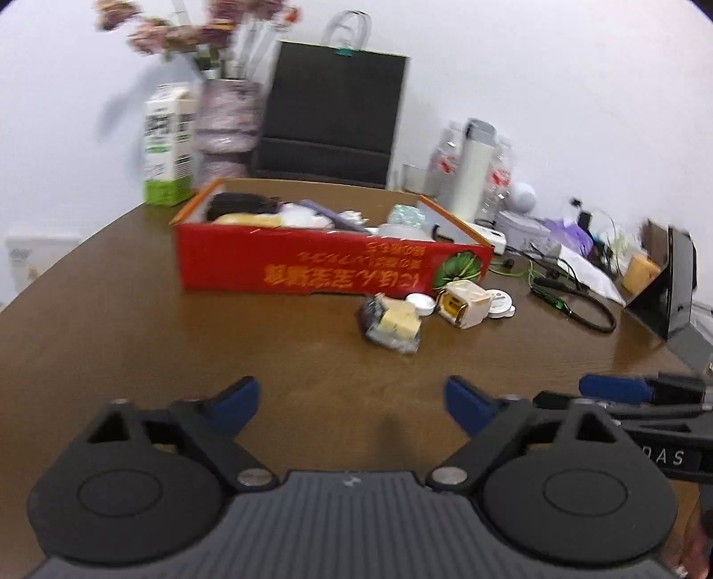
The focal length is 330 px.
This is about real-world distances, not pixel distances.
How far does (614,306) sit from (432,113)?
0.548 meters

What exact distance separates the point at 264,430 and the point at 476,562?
0.170 meters

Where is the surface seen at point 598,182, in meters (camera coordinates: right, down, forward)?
(0.710, -0.334, 0.727)

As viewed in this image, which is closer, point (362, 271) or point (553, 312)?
point (362, 271)

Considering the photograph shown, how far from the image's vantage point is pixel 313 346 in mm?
263

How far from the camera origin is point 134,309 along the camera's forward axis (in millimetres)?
262

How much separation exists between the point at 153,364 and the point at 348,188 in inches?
15.36

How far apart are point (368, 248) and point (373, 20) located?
0.590 metres

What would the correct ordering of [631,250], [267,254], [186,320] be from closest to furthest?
[186,320]
[267,254]
[631,250]

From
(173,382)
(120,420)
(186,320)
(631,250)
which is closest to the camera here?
(120,420)

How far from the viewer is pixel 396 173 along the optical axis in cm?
71.1

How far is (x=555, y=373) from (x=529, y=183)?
640 millimetres

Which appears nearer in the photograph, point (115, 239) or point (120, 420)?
point (120, 420)

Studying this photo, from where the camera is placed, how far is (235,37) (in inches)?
16.17

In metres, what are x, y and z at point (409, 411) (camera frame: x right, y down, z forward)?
(0.039, 0.078, 0.217)

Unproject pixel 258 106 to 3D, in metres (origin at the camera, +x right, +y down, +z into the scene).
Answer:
(-0.181, -0.366, 0.544)

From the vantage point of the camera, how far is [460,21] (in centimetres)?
52.5

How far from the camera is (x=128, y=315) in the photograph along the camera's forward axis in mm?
251

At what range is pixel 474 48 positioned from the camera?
0.560 m

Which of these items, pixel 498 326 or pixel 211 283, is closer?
pixel 211 283

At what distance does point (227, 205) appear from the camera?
1.156 feet

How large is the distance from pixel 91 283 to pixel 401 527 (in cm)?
38.1

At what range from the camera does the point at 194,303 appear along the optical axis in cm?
28.6
